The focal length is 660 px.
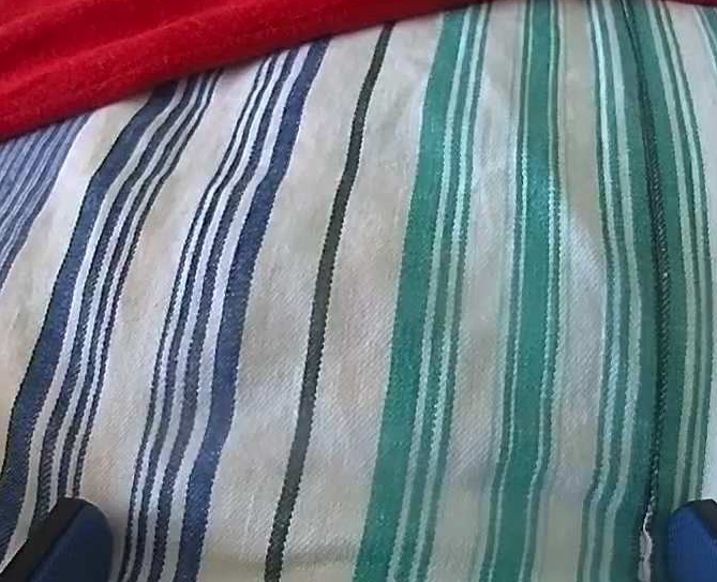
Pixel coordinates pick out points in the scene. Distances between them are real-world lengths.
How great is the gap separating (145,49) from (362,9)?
0.057 metres

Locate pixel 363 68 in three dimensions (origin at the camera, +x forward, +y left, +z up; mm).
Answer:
(147, -1, 51)

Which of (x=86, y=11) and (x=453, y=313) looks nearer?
(x=453, y=313)

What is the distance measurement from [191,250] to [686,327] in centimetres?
9.1

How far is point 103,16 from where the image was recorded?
0.560 ft

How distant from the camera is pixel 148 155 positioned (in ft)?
0.469

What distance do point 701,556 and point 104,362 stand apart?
0.337ft

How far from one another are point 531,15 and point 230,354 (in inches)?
4.34

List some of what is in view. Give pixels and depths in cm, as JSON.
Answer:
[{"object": "striped bed cover", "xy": [287, 307], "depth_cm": 11.3}]

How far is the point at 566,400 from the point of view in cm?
9.6

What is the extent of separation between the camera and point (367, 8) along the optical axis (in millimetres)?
156

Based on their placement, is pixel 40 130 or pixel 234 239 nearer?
pixel 234 239

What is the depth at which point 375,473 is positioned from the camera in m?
0.095

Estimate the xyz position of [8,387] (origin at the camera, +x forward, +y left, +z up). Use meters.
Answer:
(0.113, 0.067, -0.018)

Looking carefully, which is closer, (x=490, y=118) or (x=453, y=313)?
(x=453, y=313)

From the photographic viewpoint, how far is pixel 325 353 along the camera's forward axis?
0.107 m

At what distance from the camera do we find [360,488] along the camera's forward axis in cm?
9.4

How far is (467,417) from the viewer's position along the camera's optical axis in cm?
9.8
